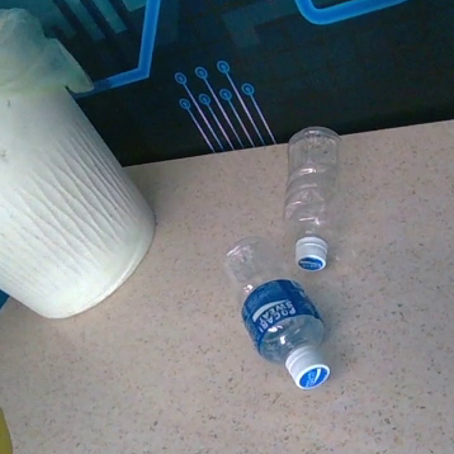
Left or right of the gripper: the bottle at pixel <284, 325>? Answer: Right
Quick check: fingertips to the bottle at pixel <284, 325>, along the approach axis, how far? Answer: 270 mm
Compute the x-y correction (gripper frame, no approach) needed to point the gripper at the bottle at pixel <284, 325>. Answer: 30 mm right, then 169 mm down
